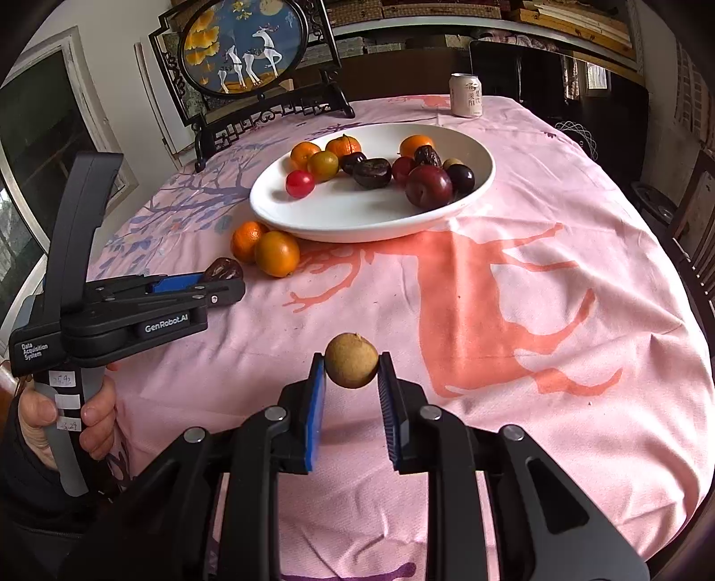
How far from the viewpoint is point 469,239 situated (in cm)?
20.0

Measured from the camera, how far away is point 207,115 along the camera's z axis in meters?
1.20

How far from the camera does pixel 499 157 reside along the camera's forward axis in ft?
0.94

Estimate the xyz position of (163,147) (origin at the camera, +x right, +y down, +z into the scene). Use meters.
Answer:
(-1.071, -0.814, 1.114)

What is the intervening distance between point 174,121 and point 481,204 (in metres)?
1.70

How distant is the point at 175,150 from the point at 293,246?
159.6 centimetres

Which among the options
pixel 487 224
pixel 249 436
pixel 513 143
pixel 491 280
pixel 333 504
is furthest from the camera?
pixel 513 143

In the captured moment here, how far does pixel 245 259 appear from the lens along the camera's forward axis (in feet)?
0.72

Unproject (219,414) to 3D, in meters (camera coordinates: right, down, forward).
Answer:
(-0.084, 0.077, 0.145)

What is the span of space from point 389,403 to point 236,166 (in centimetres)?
50.9

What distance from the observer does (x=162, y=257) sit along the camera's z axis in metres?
0.29

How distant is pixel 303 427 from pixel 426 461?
37 mm

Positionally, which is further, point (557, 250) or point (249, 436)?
point (557, 250)

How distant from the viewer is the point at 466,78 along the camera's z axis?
36.7 cm

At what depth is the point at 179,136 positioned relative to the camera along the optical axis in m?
1.18

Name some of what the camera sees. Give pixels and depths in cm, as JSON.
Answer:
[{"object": "small round tan-brown fruit", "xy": [351, 361], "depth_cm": 11.1}]

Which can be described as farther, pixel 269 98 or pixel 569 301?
pixel 269 98

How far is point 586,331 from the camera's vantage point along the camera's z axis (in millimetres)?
127
